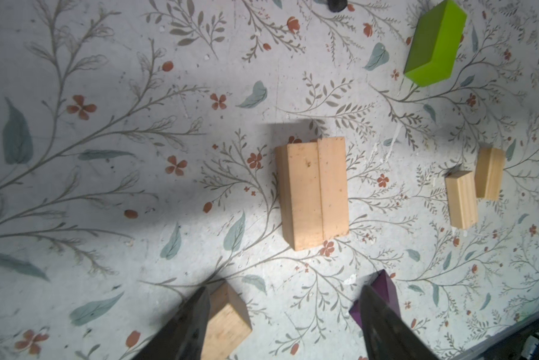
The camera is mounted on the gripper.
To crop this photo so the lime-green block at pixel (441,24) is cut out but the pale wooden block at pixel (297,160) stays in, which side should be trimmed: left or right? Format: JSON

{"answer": "right"}

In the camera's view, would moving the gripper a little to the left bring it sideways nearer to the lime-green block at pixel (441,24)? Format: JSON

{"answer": "no"}

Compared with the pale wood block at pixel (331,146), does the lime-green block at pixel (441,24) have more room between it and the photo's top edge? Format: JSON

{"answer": "no"}

